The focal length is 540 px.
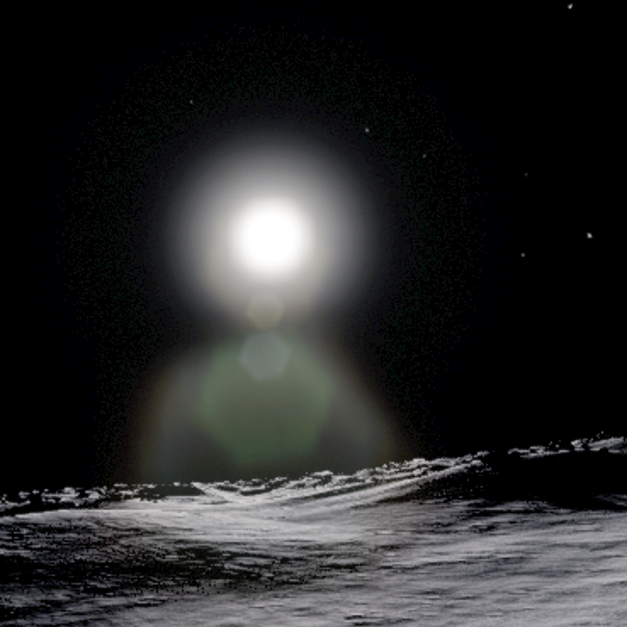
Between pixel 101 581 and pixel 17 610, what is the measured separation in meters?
2.82

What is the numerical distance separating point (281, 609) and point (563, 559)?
8587 mm

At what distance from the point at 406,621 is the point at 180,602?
6.59m

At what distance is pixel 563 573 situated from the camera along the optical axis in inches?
582

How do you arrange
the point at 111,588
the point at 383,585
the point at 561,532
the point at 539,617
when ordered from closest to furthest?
the point at 539,617
the point at 383,585
the point at 111,588
the point at 561,532

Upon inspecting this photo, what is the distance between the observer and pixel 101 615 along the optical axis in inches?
543

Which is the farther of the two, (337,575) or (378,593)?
(337,575)

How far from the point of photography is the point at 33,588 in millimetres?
16370

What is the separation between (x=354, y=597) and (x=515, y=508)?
15.2m

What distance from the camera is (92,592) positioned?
1602 centimetres

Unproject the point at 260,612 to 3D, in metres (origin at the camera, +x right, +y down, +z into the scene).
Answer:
(-1.38, 7.65, 13.27)

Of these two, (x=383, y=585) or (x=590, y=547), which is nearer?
(x=383, y=585)

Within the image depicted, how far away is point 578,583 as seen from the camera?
13.5 meters

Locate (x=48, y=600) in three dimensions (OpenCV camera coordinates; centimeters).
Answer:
(-802, 881, 1532)

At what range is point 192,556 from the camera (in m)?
19.4

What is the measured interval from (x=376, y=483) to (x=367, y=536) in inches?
1123

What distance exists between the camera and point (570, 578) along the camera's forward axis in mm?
14188

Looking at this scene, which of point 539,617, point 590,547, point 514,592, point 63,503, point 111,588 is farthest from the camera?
point 63,503

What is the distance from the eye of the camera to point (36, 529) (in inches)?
986

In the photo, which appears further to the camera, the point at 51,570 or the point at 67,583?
the point at 51,570

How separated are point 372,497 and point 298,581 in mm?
20466

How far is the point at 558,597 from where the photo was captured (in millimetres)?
12506

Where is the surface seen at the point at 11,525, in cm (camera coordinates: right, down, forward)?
(-1544, 1107, 2583)
